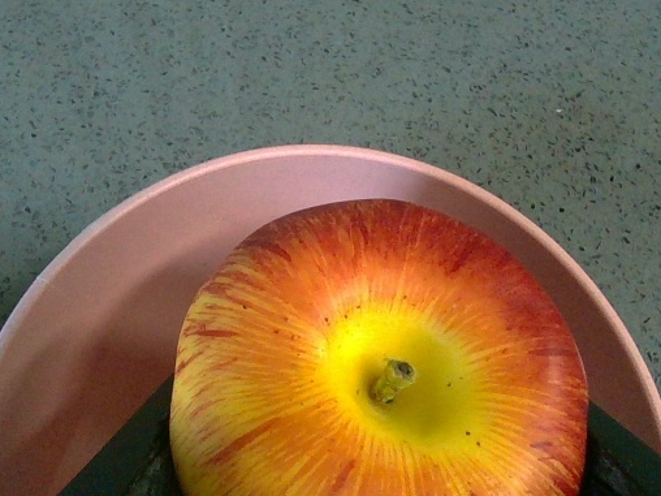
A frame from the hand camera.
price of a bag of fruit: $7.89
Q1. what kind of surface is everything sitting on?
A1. it's a grey-green surface with dark speckles all over it.

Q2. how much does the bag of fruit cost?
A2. it costs $7.89

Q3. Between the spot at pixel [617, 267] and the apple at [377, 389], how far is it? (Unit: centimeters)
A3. Around 15.0 centimetres

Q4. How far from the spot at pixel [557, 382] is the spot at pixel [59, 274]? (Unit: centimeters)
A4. Around 9.2 centimetres

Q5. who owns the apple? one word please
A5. unknown

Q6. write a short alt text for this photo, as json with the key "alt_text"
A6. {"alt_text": "a red and yellow apple in a pink dish, seen from above"}

